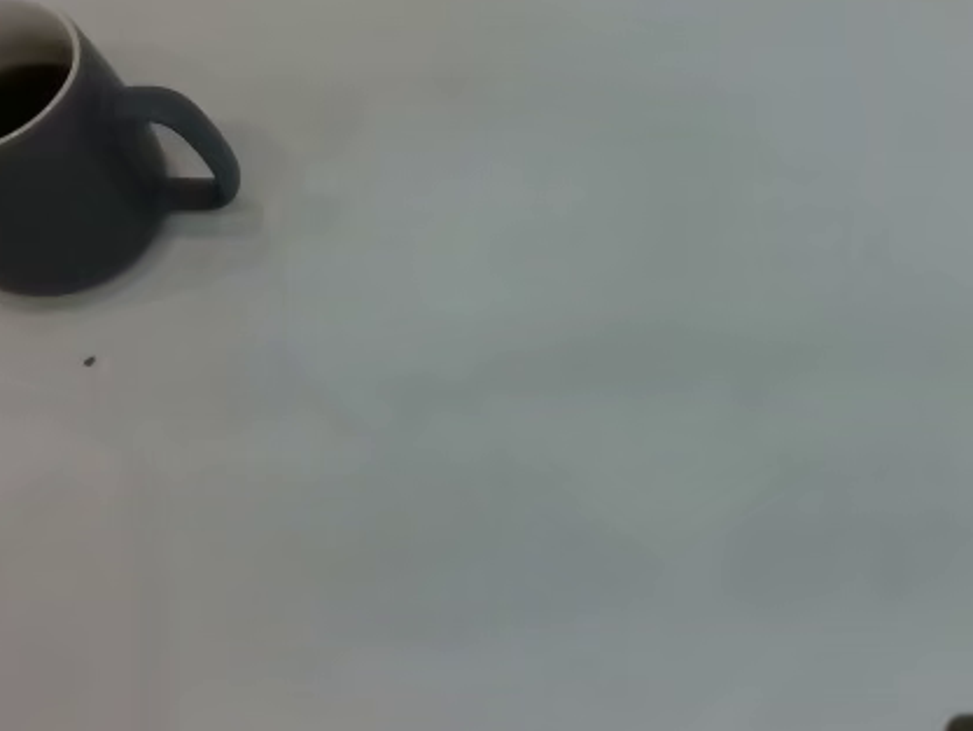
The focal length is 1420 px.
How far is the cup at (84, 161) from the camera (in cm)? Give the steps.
Actual size ≈ 10.4 cm
Edges: (84, 33), (84, 290)
Size in the image = 290 - 33 = 257 px
Depth = focal length · actual size / size in the image = 1420 · 10.4 / 257 = 57.5 cm
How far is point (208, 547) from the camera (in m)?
0.519
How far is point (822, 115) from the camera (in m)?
0.614
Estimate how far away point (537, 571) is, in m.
0.511
